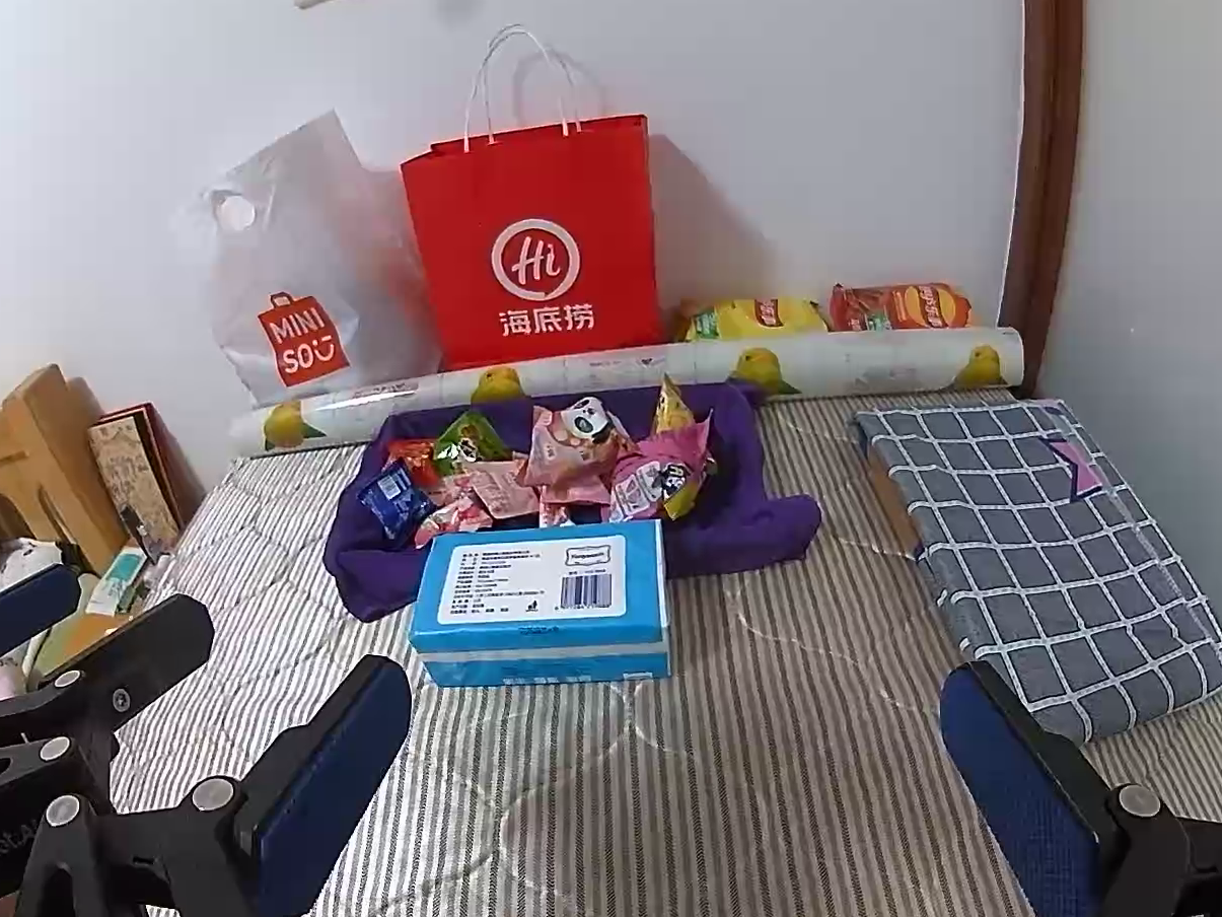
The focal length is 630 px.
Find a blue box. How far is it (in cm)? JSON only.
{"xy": [565, 601], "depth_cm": 35.8}
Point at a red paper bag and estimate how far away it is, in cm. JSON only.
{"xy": [531, 225], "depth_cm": 53.3}
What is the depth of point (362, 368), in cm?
57.9
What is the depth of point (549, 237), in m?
0.543
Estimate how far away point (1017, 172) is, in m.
0.633
